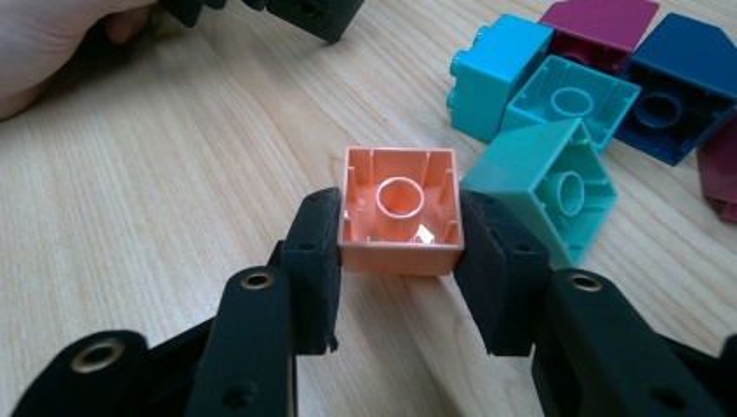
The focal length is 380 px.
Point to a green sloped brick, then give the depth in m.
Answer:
[543, 185], 0.090 m

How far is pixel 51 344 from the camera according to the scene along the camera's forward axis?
12.2cm

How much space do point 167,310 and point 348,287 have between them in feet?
0.199

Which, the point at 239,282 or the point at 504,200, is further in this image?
the point at 504,200

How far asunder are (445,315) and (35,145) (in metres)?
0.195

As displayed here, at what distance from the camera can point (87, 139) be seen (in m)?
0.170

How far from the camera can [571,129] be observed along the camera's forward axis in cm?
9.1

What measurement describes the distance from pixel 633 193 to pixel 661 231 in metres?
0.015

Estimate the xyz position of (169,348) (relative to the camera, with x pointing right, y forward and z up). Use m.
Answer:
(-0.033, 0.063, -0.024)

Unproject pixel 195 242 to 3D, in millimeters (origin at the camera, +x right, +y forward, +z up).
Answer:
(-62, 136, -12)

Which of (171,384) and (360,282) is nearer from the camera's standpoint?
(171,384)

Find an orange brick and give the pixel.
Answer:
(400, 209)

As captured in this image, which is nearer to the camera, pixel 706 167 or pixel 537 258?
pixel 537 258

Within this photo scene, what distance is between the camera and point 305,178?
0.146m

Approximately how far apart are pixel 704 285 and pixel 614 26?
8.7 cm

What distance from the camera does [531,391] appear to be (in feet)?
0.333

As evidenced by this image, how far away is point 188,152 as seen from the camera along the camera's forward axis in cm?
15.9

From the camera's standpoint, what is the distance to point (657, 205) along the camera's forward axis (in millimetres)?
125

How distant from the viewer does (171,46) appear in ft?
0.656
